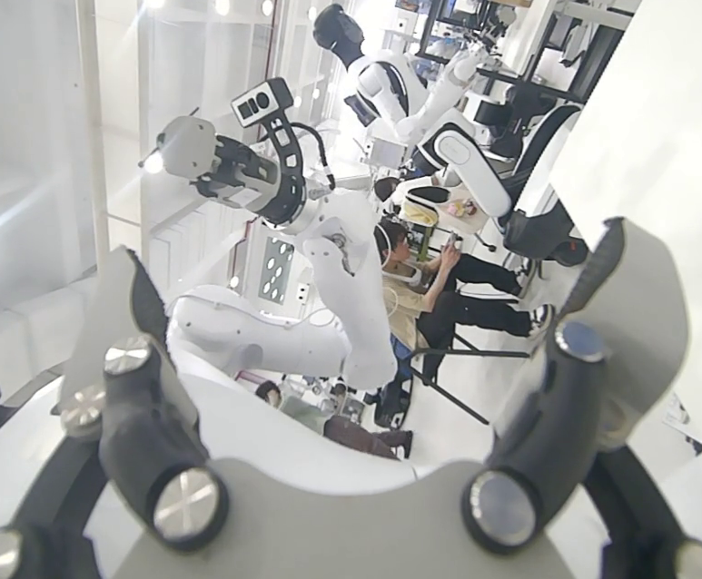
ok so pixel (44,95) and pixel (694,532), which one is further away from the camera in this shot Farther: pixel (44,95)
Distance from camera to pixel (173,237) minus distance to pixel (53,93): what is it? Estimated 1.45m.
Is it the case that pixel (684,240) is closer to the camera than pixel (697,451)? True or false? true
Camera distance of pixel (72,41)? Maybe 3.92m.
